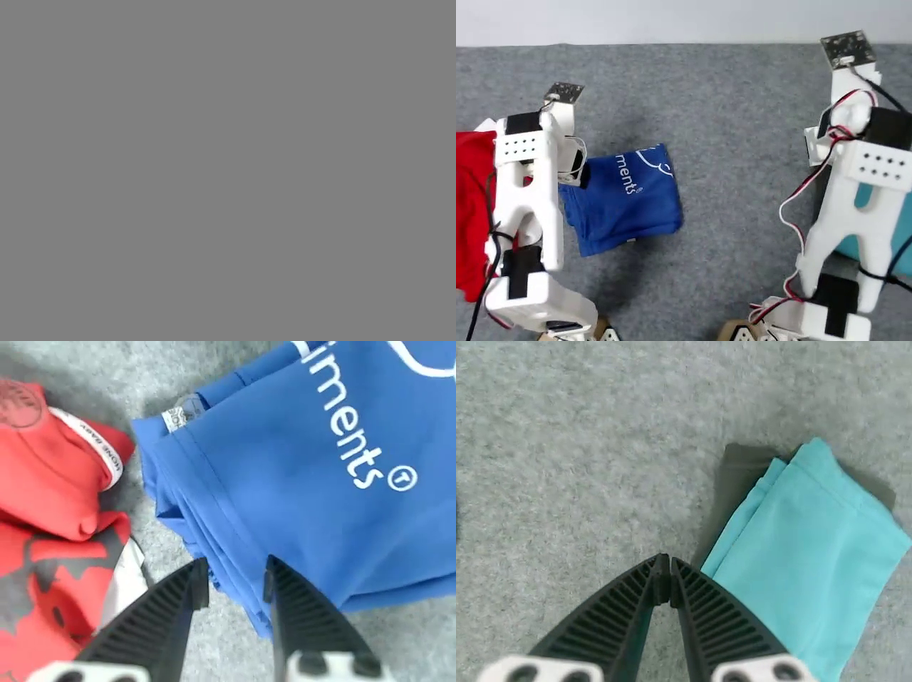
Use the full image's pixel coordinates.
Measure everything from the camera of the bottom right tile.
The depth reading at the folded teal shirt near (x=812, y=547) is 26.8 cm.
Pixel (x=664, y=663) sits 29.5 cm from the camera.
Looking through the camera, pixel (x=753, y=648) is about 8.4 cm away.
